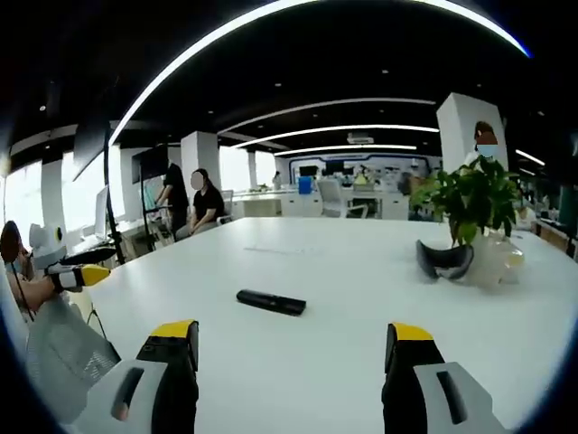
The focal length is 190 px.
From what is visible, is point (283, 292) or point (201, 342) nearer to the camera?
point (201, 342)

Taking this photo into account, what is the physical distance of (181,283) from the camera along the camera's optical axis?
45.5 cm

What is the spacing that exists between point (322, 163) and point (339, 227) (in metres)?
4.670

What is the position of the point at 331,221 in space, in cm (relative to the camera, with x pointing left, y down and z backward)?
(-23.5, -5.5, -105.5)

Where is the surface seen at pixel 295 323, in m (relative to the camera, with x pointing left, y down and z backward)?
(-0.010, 0.159, -0.306)

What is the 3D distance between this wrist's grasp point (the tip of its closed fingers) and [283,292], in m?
0.291

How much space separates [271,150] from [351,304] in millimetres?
5497

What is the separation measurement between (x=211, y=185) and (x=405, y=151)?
5.321m

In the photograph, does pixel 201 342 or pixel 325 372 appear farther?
pixel 201 342

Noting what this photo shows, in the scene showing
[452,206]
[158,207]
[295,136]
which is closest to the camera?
[452,206]

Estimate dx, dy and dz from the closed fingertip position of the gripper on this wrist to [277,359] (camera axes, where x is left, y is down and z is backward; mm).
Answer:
(29, 126, -100)

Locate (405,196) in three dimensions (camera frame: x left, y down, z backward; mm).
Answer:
(-1611, -490, -2273)

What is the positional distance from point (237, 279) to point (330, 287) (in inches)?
9.36

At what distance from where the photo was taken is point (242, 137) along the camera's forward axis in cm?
448.6

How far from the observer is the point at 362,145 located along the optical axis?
4800 mm

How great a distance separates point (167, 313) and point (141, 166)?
1777 millimetres

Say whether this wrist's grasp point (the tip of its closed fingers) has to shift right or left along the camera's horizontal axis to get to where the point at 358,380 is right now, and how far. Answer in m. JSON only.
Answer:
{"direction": "right", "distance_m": 0.076}

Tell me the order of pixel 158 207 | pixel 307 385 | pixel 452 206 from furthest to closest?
pixel 158 207 → pixel 452 206 → pixel 307 385

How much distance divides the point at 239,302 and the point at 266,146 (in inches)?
211.04

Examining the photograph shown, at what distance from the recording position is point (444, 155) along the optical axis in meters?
2.299

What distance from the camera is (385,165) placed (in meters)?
4.763

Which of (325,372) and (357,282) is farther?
(357,282)

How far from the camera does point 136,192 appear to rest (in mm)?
2909

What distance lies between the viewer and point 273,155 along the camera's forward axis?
515.8 centimetres

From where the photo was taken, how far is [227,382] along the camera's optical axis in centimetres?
18.3

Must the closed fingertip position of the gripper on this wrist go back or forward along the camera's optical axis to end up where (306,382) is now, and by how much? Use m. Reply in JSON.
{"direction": "forward", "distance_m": 0.057}

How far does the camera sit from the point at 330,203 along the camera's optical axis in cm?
227.4
